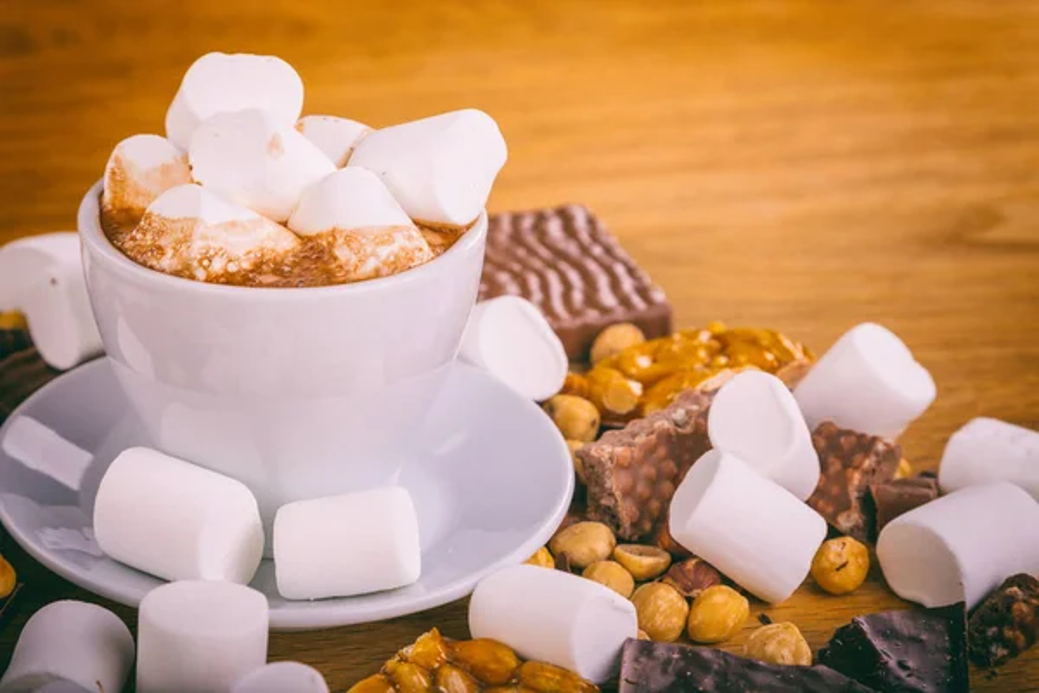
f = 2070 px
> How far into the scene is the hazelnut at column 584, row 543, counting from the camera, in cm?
46.1cm.
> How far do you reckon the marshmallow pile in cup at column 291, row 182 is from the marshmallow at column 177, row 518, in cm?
They're about 7.2cm apart.
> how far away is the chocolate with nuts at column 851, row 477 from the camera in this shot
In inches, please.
Somewhere near 18.7in.
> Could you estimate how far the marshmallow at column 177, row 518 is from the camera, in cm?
About 41.9cm from the camera.
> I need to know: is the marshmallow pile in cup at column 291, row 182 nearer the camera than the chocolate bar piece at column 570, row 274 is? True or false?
true
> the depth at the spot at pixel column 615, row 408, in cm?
Its depth is about 51.9cm.
